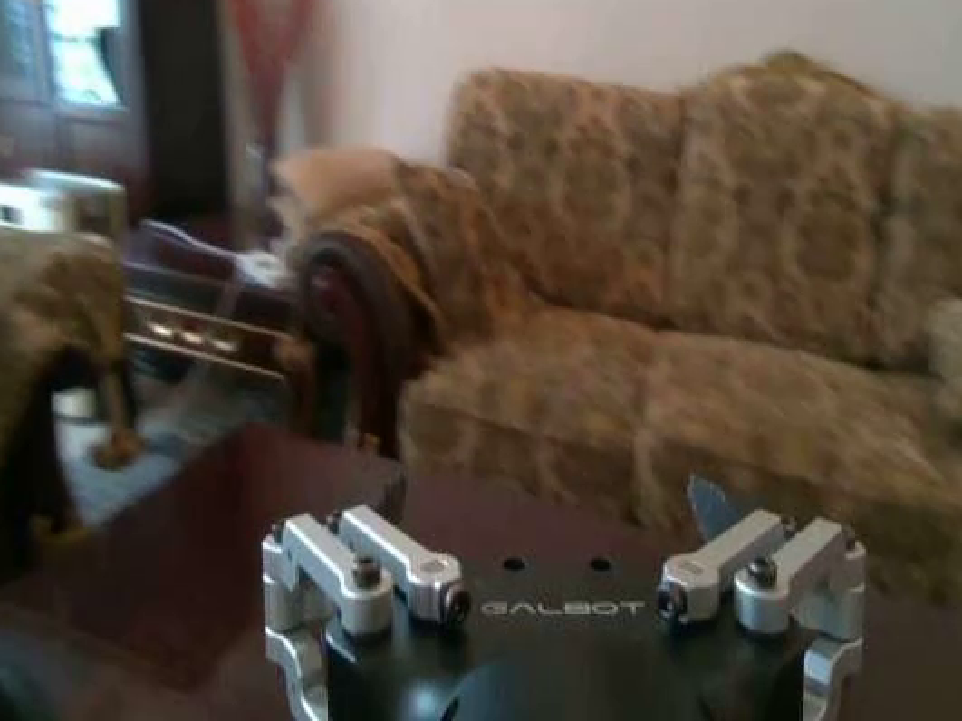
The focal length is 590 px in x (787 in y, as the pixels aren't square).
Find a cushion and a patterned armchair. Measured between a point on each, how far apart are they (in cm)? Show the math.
Cushion: pixel (533, 410), depth ≈ 126.5 cm
Patterned armchair: pixel (750, 279), depth ≈ 163.6 cm
Gap in the image plane ≈ 65.6 cm
Depth gap = 163.6 - 126.5 = 37.1 cm
Straight-line distance = √(gap in the image plane² + depth gap²) = √(65.6² + 37.1²) = 75.4 cm
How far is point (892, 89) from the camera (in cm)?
176.1
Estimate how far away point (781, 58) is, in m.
1.775
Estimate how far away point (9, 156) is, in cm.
242.5
